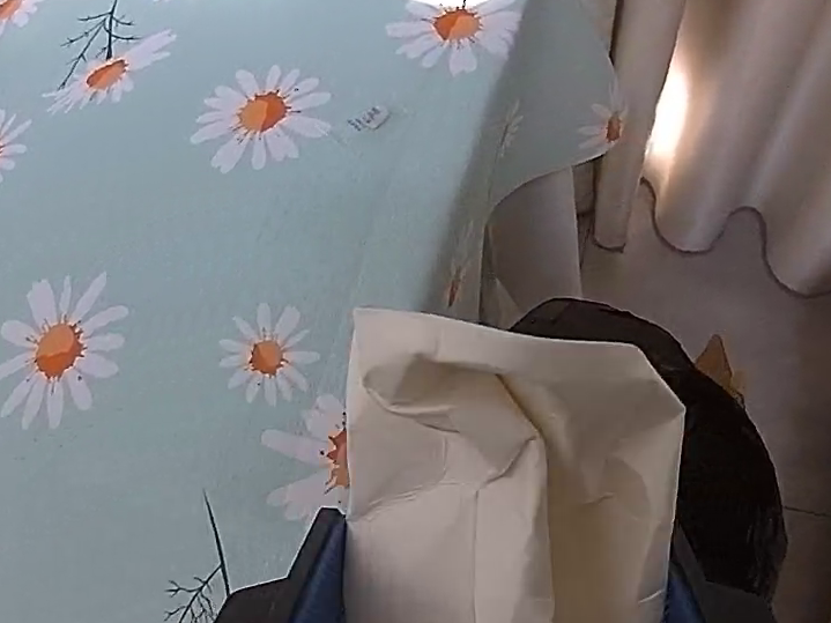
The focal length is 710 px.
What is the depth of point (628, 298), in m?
1.061
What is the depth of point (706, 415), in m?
0.532
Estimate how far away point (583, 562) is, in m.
0.098
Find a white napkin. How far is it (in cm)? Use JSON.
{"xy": [510, 467], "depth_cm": 9.6}
